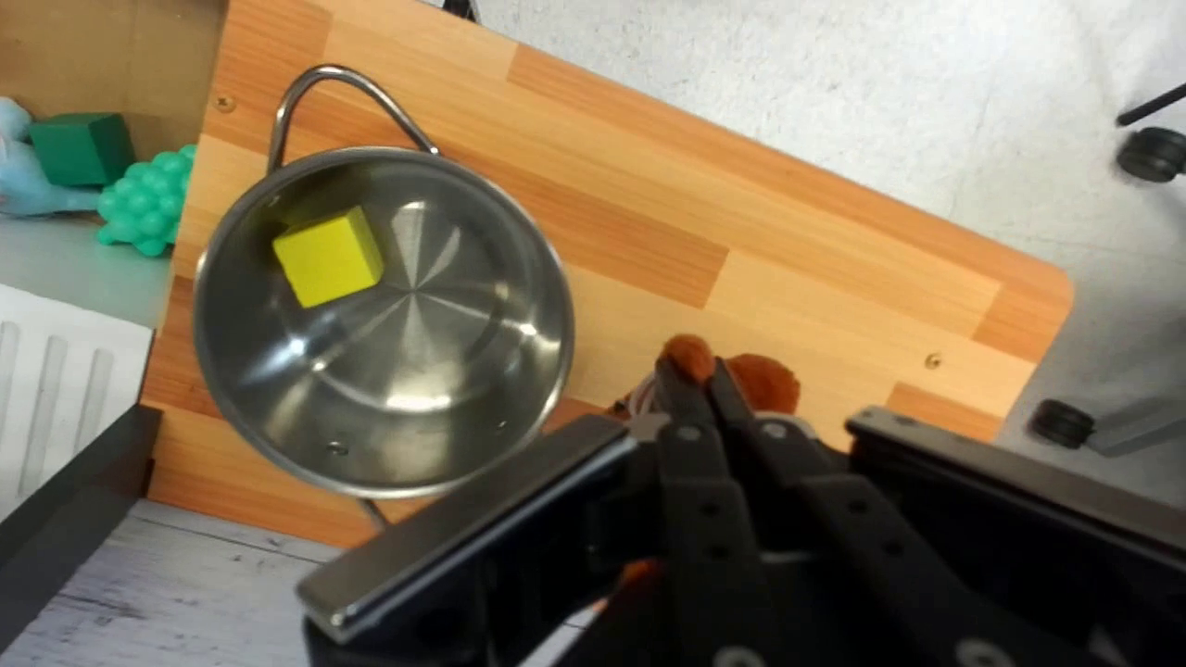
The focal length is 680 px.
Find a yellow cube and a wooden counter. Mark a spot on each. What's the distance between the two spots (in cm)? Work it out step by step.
Yellow cube: pixel (327, 260), depth: about 26.5 cm
Wooden counter: pixel (814, 307), depth: about 31.8 cm
Gap in the image plane: about 20.8 cm
Depth gap = 31.8 - 26.5 = 5.3 cm
Total distance = sqrt(gap in the image plane^2 + depth gap^2) = sqrt(20.8^2 + 5.3^2) = 21.5 cm
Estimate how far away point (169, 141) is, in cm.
36.3
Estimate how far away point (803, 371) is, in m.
0.328
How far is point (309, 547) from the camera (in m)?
0.326
